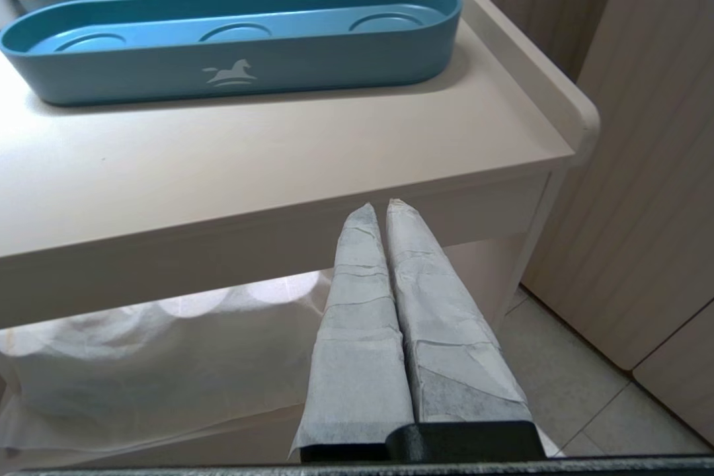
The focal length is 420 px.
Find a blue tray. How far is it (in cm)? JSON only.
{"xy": [123, 73], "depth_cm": 37.5}
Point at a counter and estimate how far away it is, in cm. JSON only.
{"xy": [190, 178], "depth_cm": 32.5}
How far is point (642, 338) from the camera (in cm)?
95.0
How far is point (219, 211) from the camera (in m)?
0.301
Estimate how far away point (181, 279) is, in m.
0.358
